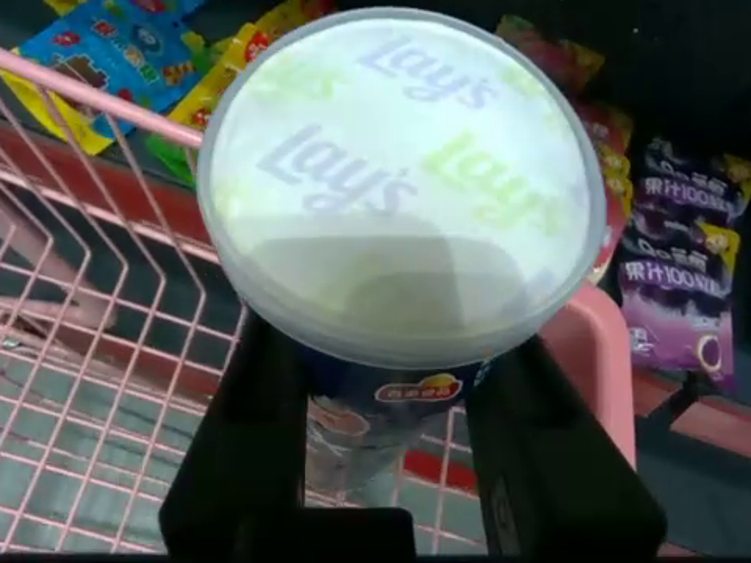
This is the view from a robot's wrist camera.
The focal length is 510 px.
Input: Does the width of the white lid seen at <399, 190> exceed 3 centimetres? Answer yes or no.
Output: yes
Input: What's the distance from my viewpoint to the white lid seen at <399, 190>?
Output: Somewhere near 75 millimetres.
